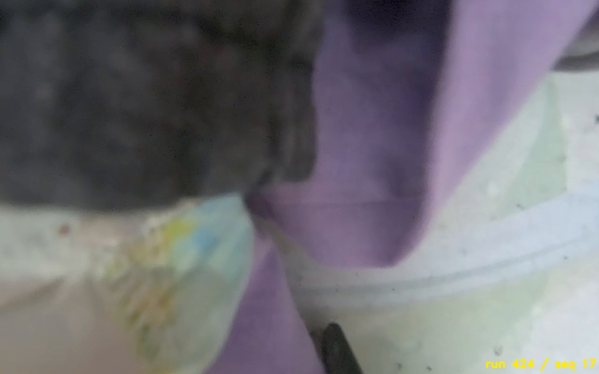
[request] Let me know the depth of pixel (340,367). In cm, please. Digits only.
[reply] 7.9
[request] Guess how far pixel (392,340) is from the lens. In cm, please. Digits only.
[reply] 9.8
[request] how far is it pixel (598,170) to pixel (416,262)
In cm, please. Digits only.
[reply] 5.5
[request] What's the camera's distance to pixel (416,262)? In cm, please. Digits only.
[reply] 9.7
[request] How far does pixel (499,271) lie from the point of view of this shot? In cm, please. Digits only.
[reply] 9.4
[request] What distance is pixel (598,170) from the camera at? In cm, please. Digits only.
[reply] 9.1
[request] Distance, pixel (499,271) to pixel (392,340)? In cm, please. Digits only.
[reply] 3.6
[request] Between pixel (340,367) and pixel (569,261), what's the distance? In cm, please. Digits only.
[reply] 6.9
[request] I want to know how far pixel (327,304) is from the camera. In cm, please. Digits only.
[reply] 10.0
